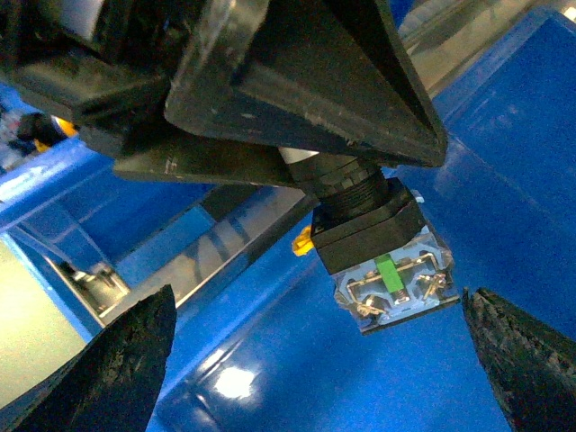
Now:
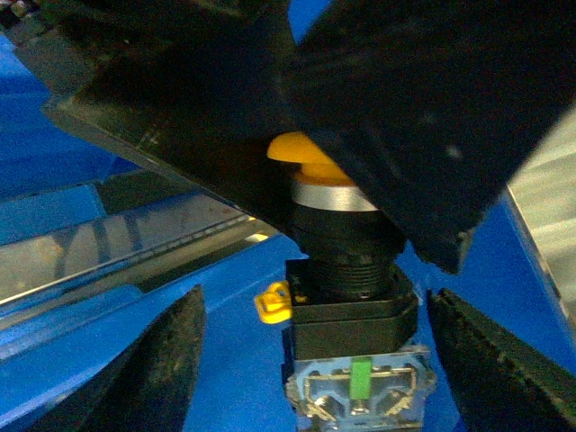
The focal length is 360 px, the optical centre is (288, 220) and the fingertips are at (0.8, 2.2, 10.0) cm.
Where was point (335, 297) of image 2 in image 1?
[341, 220]
